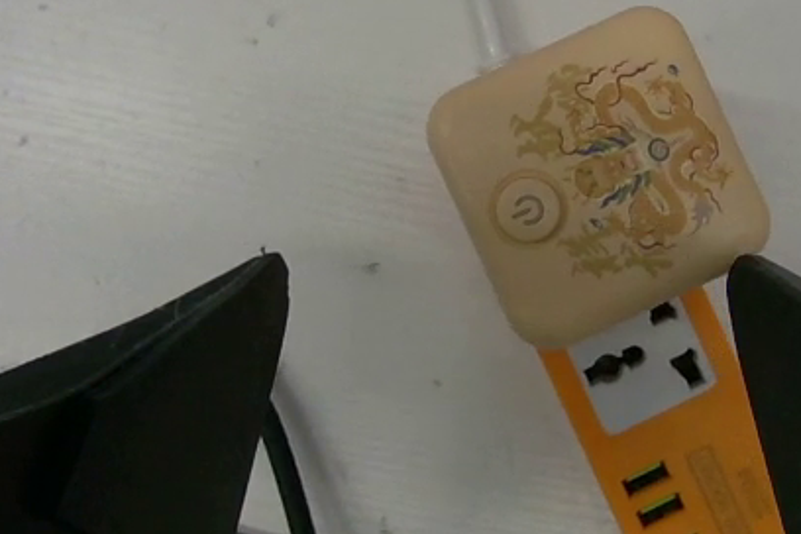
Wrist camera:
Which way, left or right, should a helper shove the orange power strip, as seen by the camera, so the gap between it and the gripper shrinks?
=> Left
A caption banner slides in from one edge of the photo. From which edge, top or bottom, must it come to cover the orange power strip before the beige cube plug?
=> Bottom
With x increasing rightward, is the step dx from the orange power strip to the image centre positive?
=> No
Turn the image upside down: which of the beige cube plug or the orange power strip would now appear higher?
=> The orange power strip
